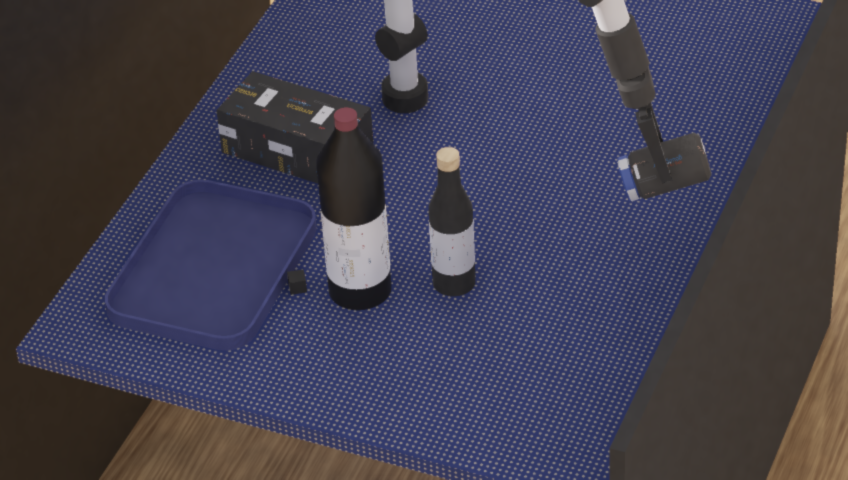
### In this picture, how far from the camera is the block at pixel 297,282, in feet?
The estimated depth of the block at pixel 297,282 from the camera is 11 ft.

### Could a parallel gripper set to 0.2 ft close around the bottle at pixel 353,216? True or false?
false

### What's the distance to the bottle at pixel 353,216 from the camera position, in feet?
Along the camera's viewing axis, the bottle at pixel 353,216 is 11 ft out.

